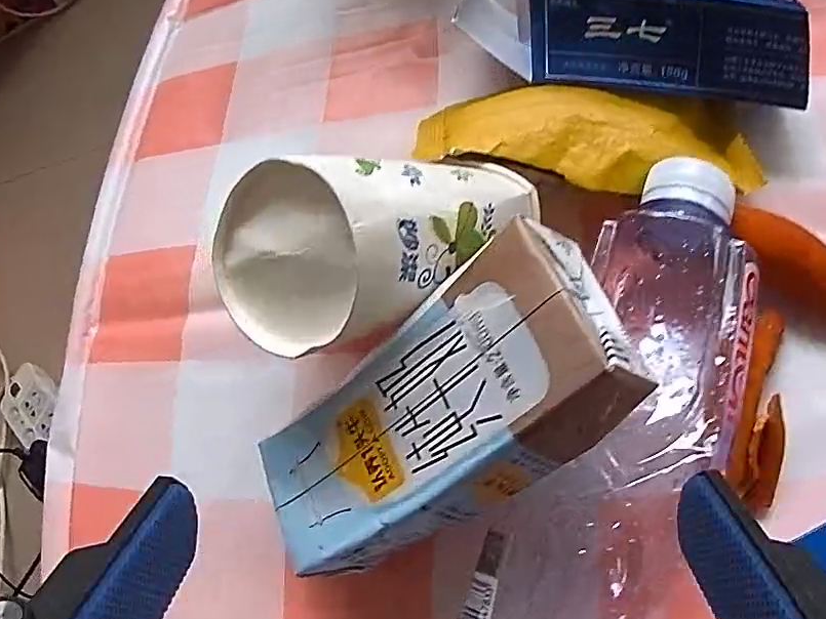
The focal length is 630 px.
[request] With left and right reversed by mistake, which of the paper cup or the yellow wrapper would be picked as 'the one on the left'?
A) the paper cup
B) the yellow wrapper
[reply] B
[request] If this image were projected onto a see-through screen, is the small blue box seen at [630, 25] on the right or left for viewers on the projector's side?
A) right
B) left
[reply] A
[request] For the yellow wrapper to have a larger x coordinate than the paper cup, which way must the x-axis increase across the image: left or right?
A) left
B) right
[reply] B
